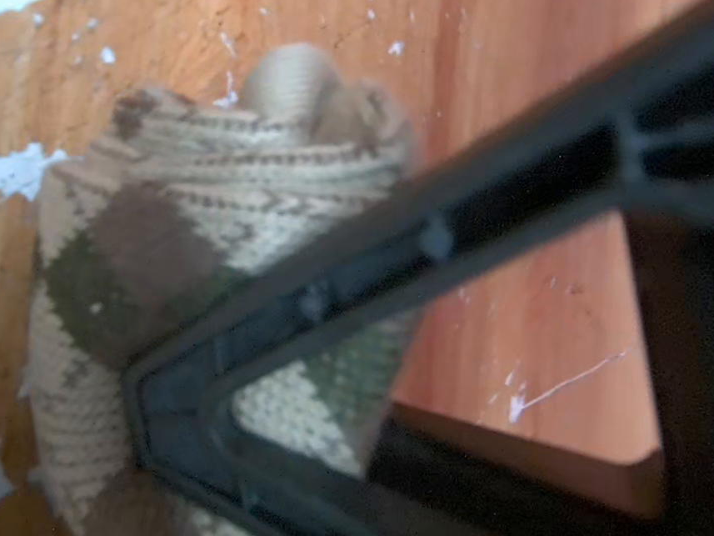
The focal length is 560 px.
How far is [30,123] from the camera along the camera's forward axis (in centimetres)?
8.2

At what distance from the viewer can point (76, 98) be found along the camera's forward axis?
0.290ft

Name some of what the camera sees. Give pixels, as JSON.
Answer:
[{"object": "beige sock", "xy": [184, 207]}]

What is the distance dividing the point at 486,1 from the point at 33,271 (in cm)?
19.2

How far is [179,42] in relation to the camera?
0.349ft

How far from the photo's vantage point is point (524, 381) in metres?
0.269

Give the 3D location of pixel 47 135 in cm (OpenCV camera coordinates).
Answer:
(-5.2, -2.1, 8.5)

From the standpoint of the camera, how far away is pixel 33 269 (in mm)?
83

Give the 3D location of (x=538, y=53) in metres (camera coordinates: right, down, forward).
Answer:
(0.072, -0.086, 0.263)

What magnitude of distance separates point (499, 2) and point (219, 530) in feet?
0.698

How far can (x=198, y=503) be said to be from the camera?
7.0 centimetres

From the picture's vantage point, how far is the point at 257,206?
66 mm

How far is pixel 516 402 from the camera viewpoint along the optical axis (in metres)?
0.262
